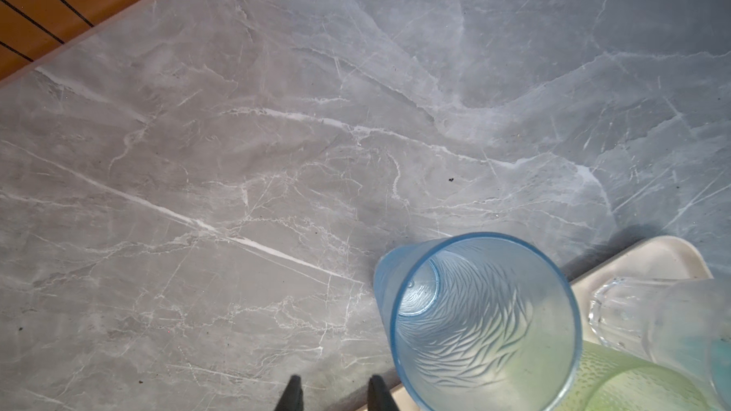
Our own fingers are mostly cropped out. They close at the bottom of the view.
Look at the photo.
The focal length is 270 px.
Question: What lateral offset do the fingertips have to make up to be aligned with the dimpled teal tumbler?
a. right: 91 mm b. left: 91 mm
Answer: a

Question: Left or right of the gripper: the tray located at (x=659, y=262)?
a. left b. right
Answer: b

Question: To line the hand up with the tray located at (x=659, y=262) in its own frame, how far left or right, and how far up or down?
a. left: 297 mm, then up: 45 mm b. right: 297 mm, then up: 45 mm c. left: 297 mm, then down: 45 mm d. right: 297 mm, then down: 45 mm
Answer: d

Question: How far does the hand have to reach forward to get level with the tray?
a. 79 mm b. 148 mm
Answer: b

